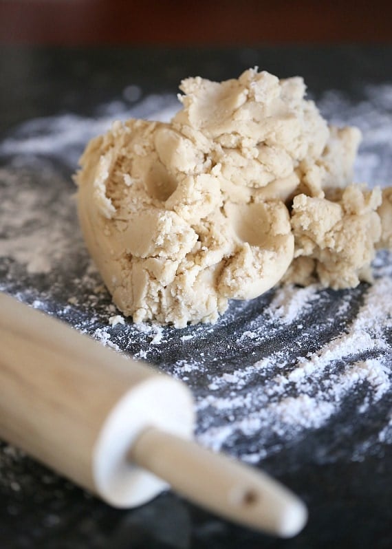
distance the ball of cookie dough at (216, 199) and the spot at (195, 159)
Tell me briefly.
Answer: Best guess: 25 millimetres.
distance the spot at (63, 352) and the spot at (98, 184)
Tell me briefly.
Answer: Best guess: 143 millimetres.
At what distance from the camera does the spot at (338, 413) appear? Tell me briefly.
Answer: 520 millimetres or so.
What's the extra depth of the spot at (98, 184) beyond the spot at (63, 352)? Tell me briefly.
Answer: About 118 millimetres further away.
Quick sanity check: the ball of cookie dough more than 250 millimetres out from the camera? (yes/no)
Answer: Yes
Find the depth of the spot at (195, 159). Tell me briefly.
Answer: Roughly 579 millimetres.
